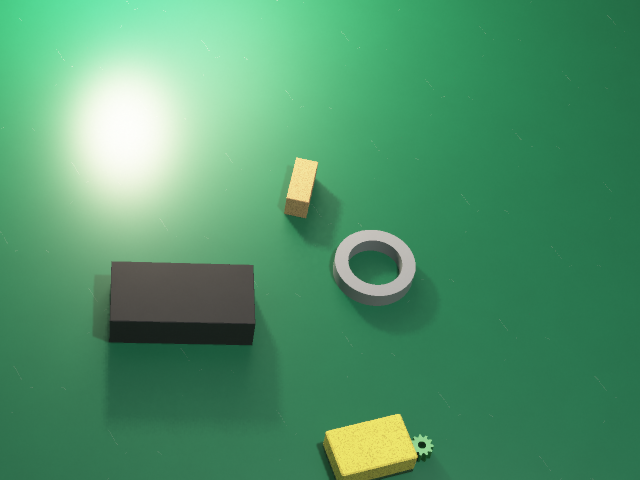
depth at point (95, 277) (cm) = 227
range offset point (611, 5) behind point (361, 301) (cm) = 41
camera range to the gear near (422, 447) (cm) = 216
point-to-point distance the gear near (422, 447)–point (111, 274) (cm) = 47
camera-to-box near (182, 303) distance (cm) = 219
